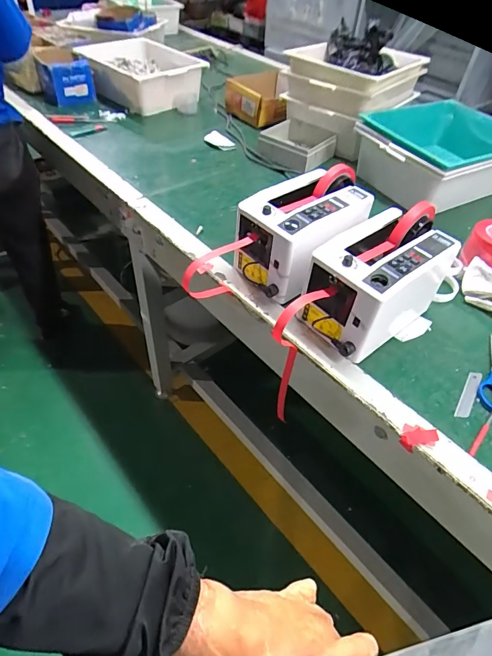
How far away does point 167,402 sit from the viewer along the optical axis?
1.376 metres

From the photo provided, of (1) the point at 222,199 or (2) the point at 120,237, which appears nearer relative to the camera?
(1) the point at 222,199

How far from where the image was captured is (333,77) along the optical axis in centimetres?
103.5

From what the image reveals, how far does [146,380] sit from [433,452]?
1.080m

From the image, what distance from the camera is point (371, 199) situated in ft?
2.303

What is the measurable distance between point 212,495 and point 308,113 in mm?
1163

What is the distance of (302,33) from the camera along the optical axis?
1912 millimetres

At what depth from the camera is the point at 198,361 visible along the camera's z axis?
4.543 feet

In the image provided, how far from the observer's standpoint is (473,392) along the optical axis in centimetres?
60.8

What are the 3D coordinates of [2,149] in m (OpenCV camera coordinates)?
(-0.584, -0.428, 0.965)

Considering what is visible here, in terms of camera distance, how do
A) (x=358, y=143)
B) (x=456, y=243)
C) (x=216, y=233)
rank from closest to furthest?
(x=456, y=243) < (x=216, y=233) < (x=358, y=143)

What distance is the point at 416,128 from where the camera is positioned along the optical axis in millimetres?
1104

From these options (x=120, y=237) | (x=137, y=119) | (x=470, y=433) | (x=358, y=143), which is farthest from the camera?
(x=120, y=237)

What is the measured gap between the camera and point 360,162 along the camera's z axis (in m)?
1.054

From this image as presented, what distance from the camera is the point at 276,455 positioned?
1.231 meters

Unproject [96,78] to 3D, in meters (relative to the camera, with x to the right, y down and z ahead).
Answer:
(-0.442, -0.739, 1.195)

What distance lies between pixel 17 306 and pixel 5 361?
0.697ft

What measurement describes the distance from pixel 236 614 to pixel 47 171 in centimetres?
207.8

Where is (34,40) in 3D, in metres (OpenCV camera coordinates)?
(-0.640, -0.869, 1.219)

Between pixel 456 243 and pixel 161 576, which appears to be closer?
pixel 161 576

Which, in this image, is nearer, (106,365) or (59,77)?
(59,77)

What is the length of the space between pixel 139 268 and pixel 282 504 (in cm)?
79.0

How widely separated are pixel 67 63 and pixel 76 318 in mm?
828
